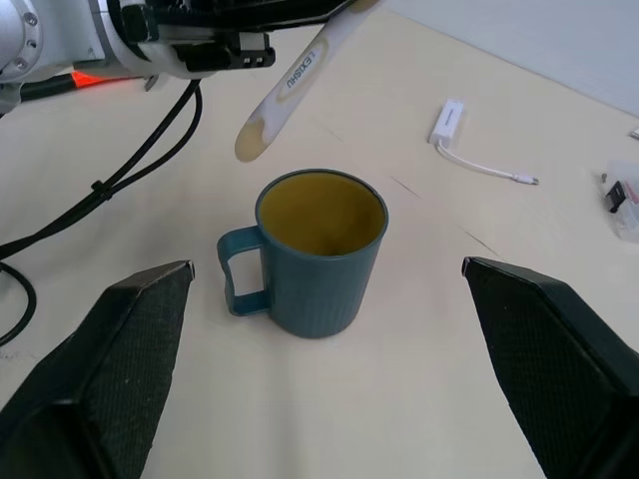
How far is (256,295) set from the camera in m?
0.29

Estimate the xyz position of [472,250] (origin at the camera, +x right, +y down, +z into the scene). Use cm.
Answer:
(14.5, 1.1, 35.6)

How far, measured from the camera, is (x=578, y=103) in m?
0.56

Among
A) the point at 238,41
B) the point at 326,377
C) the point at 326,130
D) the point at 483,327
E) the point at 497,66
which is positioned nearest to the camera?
the point at 483,327

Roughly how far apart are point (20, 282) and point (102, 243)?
64 millimetres

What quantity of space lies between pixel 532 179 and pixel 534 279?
0.41 meters

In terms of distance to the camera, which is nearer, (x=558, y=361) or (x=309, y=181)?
(x=558, y=361)

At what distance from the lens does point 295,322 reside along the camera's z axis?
27.4cm

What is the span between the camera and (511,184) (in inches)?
16.84

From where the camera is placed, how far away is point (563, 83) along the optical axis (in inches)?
24.07

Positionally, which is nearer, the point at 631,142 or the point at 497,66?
the point at 631,142

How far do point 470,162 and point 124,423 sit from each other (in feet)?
1.50

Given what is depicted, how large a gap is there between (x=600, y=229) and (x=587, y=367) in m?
0.40

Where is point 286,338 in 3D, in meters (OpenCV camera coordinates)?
(-0.019, 0.072, 0.283)

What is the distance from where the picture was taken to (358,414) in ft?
0.82

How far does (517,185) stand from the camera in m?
0.43

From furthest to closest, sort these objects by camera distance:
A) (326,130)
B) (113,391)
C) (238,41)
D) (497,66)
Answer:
(497,66), (326,130), (238,41), (113,391)

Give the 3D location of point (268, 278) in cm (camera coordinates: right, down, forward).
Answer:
(-2.9, 2.6, 25.9)

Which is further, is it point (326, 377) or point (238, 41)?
point (326, 377)

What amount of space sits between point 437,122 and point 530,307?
45.9cm

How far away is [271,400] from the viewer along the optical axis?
0.25 m

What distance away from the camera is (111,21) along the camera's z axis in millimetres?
206

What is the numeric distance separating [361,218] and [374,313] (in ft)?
0.26
